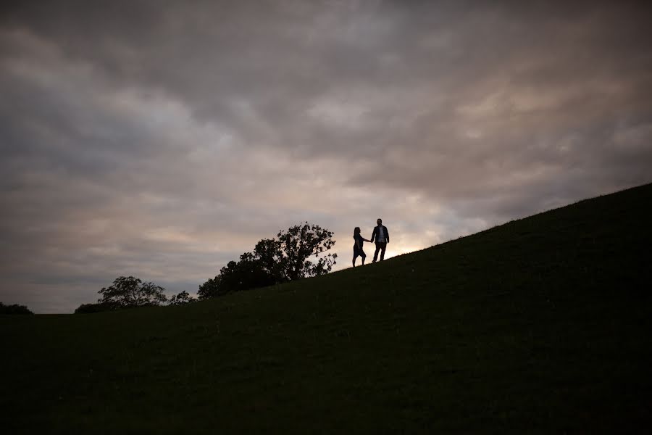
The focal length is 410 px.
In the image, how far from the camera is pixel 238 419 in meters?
12.0

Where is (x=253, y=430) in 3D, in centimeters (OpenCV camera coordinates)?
(-199, 588, 1130)

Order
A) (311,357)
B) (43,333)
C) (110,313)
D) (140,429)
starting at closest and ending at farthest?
(140,429) < (311,357) < (43,333) < (110,313)

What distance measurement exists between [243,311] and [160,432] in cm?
1388

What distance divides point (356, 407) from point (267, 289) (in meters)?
21.2

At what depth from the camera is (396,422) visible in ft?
37.1

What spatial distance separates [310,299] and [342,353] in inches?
354

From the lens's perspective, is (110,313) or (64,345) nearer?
(64,345)

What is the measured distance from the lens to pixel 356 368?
15258mm

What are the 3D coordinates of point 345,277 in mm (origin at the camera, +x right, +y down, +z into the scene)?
(1461, 4382, 29969)

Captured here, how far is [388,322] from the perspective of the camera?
19.9 meters

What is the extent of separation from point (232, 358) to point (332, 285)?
11753 mm

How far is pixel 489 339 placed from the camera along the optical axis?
1630 centimetres

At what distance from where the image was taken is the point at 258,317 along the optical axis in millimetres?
23469

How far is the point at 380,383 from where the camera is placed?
13.7m

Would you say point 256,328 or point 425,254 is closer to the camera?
point 256,328

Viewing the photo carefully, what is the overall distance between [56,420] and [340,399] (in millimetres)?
8793

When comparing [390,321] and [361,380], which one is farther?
[390,321]

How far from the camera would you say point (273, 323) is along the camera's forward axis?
21.9 metres

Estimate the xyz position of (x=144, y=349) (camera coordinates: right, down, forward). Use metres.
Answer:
(-8.82, 6.39, 19.86)

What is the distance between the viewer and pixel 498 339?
1616 centimetres

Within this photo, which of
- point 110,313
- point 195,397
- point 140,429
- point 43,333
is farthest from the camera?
point 110,313

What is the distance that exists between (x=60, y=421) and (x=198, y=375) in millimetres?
4752
